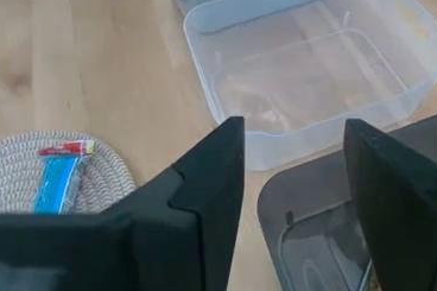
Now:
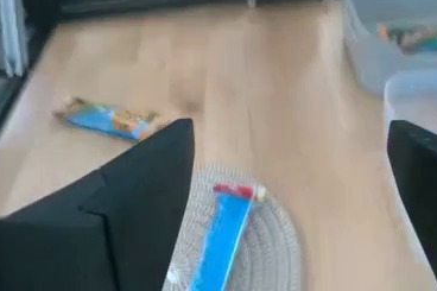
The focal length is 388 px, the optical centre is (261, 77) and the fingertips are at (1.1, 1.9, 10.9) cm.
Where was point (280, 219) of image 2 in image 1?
[113, 162]
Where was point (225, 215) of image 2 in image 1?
[50, 174]
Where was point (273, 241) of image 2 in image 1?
[107, 185]
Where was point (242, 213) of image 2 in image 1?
[69, 167]
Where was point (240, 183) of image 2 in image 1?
[68, 141]
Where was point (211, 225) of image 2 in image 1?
[39, 186]
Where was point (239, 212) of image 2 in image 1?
[65, 167]
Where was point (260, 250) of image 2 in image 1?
[96, 196]
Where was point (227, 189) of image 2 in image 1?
[53, 150]
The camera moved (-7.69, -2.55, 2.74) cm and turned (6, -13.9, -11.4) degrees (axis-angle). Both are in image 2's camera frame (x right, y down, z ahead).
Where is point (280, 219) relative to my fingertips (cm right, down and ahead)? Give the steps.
In image 1: (113, 162)
Lens distortion: small
Without the rotation = (113, 162) rotated by (-6, 13.9, 11.4) degrees = (194, 178)
Parallax in x = 194 - 280 = -86 px
Pixels from centre = 194 - 261 = -67 px
Depth = (focal length · move right - pixels from centre · move ahead) / parallax = (388 · (-7.69) - (-67) · 2.74) / (-86) = (-2983.72 - (-183.58)) / (-86) = -2800.14 / (-86) = 32.6 cm
Right of the camera = (x - centre x) · depth / focal length = (280 - 261) · 32.6 / 388 = 1.6 cm
Down from the camera = (y - centre y) · depth / focal length = (219 - 77) · 32.6 / 388 = 11.9 cm
Offset = (right, down, depth) - fingertips = (1.6, 11.9, 32.6) - (1.1, 1.9, 10.9) = (0.5, 10.0, 21.7) cm
Between the fingers? no
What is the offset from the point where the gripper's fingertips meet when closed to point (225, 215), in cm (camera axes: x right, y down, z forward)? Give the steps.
In image 1: (50, 174)
Lens distortion: small
Without the rotation = (50, 174) rotated by (-6, 13.9, 11.4) degrees = (138, 174)
Parallax in x = 138 - 225 = -87 px
Pixels from centre = 138 - 261 = -123 px
Depth = (focal length · move right - pixels from centre · move ahead) / parallax = (388 · (-7.69) - (-123) · 2.74) / (-87) = (-2983.72 - (-337.02)) / (-87) = -2646.7 / (-87) = 30.4 cm
Right of the camera = (x - centre x) · depth / focal length = (225 - 261) · 30.4 / 388 = -2.8 cm
Down from the camera = (y - centre y) · depth / focal length = (215 - 77) · 30.4 / 388 = 10.8 cm
Offset = (right, down, depth) - fingertips = (-2.8, 10.8, 30.4) - (1.1, 1.9, 10.9) = (-3.9, 8.9, 19.5) cm
Between the fingers? no
